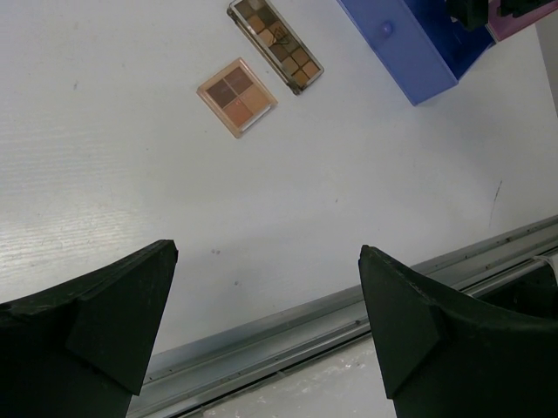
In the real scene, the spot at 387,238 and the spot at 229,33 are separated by 32.0 cm, point to point.
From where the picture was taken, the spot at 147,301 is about 12.0 cm away.
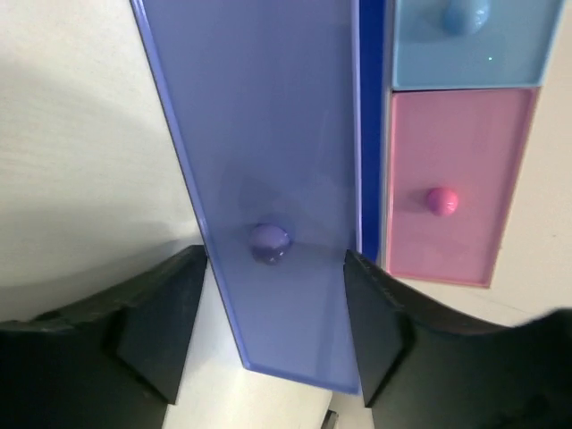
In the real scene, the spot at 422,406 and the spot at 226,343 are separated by 15.6 cm, point to point.
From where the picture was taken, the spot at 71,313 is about 7.6 cm away.
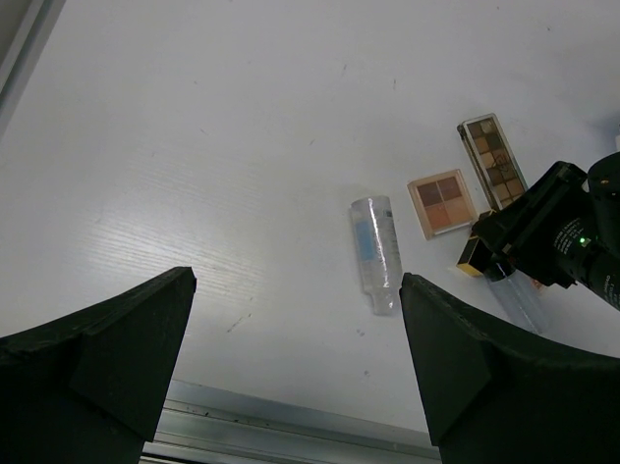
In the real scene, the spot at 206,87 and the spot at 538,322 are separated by 43.8 cm, point to point.
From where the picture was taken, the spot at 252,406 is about 36.5 cm away.
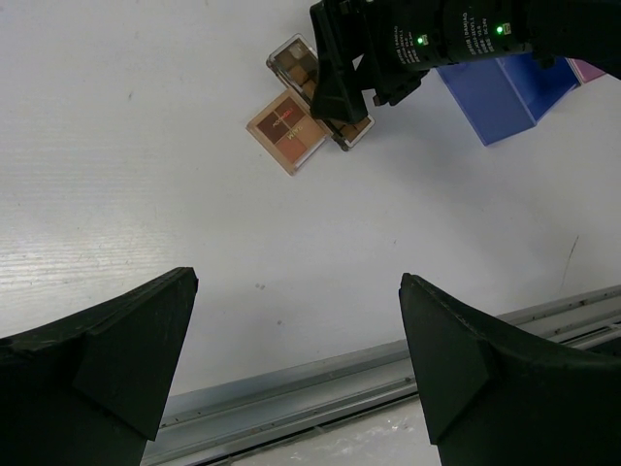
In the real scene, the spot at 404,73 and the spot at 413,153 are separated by 14.5 cm, point to point.
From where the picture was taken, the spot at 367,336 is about 40.7 cm away.
